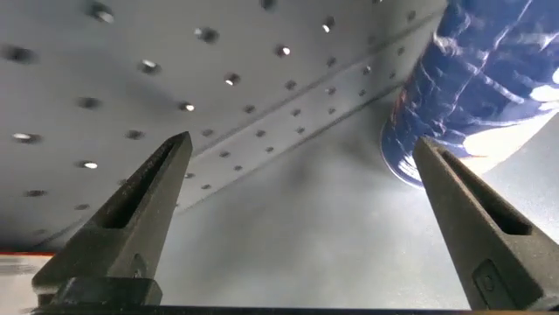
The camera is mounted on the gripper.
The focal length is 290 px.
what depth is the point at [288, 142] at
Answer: The camera is 20.1 centimeters from the point at [288, 142].
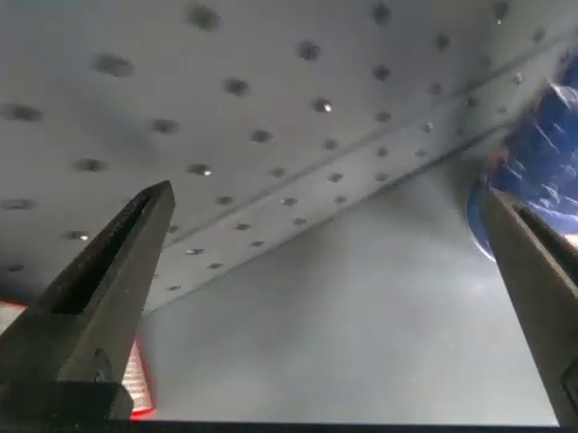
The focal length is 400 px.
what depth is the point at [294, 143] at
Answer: The camera is 15.4 centimeters from the point at [294, 143].
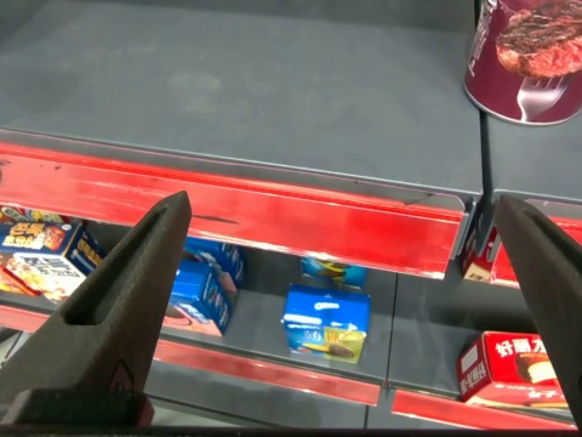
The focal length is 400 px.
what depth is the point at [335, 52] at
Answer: The camera is 26.0 centimeters from the point at [335, 52].
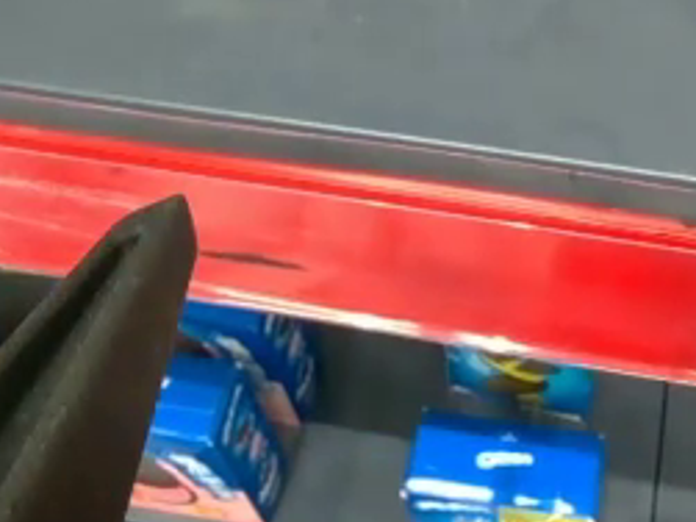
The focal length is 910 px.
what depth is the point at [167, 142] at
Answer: The camera is 23.0 centimeters from the point at [167, 142].
